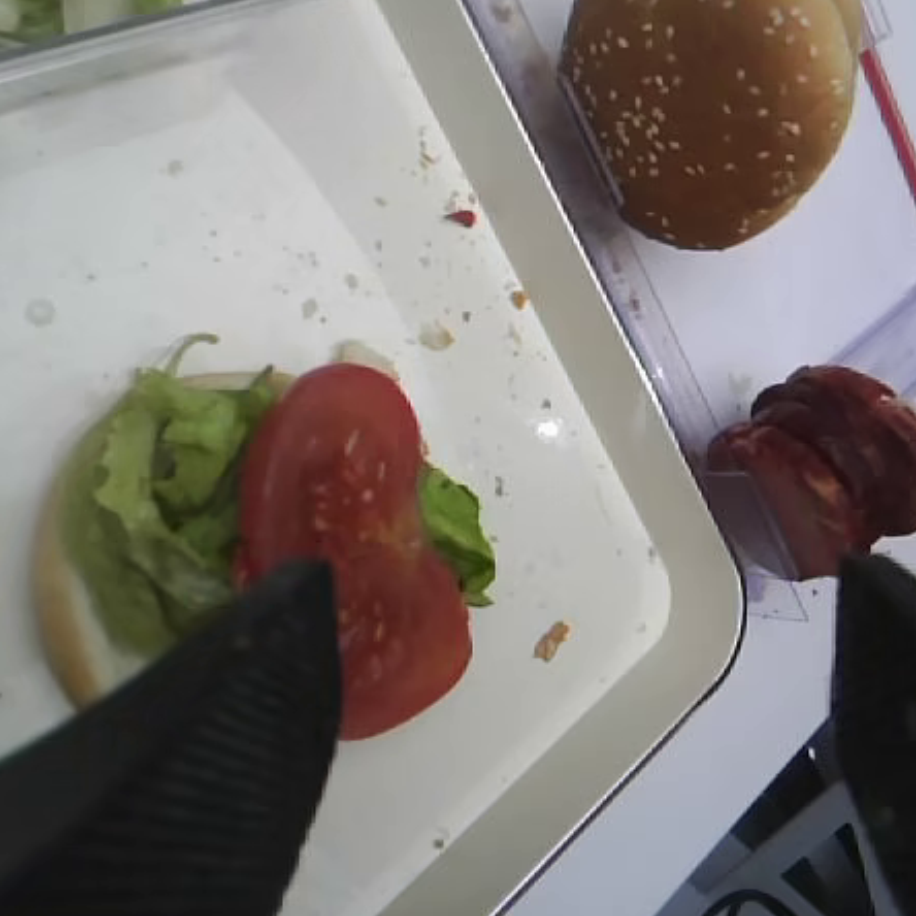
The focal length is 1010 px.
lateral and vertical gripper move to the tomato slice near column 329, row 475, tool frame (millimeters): left 55 / down 25
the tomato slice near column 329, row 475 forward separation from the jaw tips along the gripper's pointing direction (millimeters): 95
